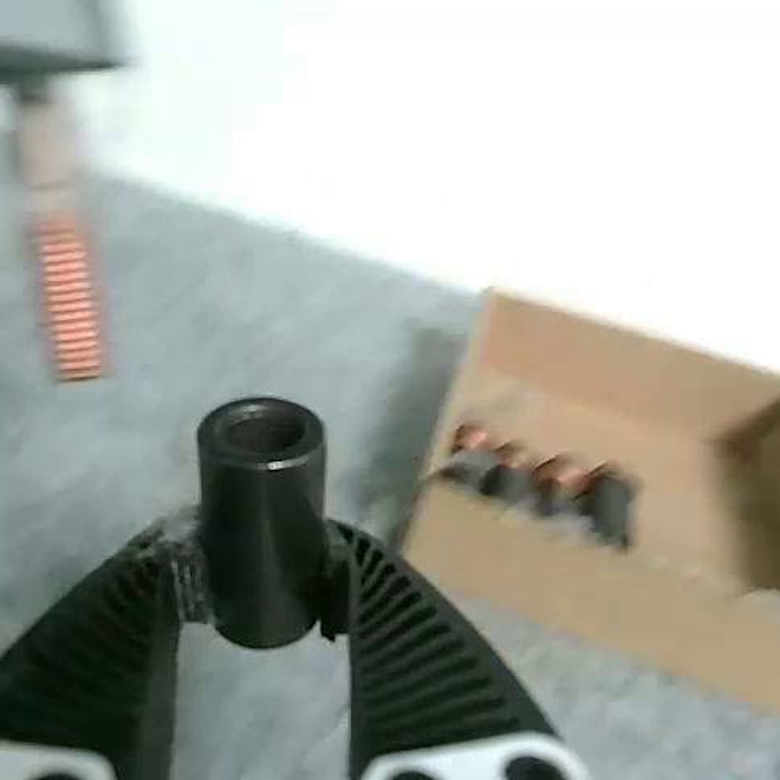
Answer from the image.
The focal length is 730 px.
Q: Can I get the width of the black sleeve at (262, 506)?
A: 2.0 centimeters.
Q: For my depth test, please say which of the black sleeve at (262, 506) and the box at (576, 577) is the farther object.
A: The box.
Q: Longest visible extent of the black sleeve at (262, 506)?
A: 4.0 centimeters.
